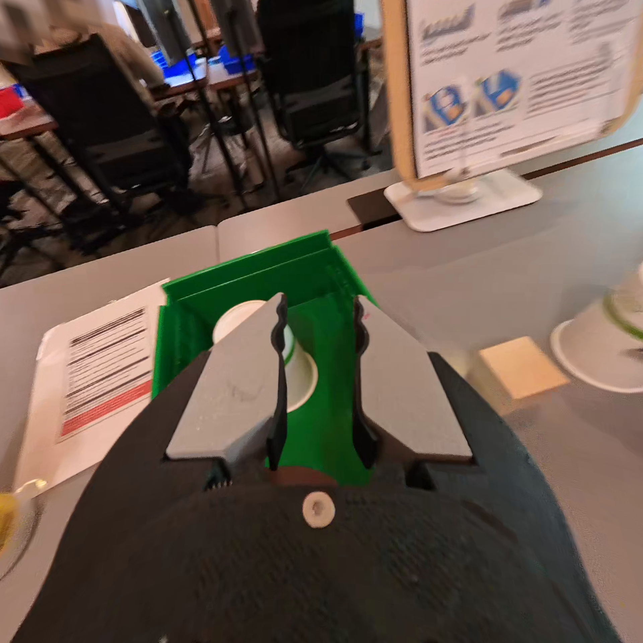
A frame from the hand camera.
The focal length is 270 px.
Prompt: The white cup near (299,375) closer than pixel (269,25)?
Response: yes

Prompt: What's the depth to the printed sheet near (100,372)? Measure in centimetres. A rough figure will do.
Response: Looks like 39 cm.

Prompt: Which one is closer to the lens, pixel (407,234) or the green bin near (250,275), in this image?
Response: It looks like the green bin near (250,275) is nearer.

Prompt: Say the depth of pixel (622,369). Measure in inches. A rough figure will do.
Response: The depth is 10 in.

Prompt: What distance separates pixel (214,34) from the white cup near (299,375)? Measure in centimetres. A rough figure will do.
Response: It comes to 399 cm.

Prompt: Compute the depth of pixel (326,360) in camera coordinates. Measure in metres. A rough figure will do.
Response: Close to 0.34 m.

